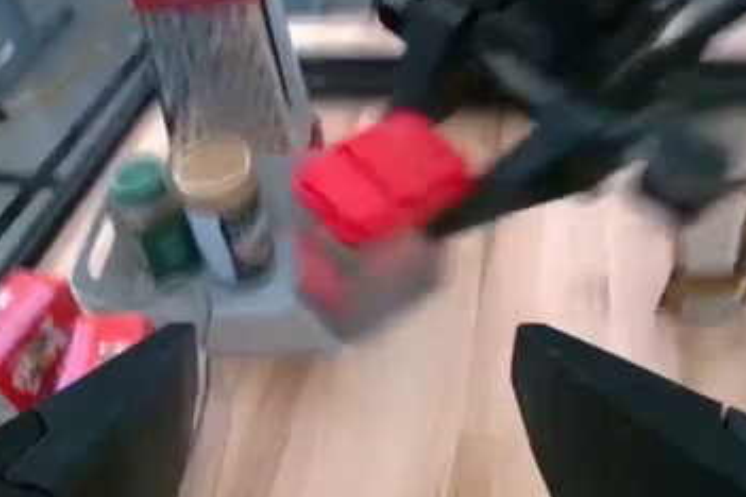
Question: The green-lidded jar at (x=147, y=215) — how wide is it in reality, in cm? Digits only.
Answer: 5.2

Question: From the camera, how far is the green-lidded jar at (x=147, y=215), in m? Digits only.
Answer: 0.513

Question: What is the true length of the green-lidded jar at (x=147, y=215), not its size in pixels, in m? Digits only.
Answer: 0.099

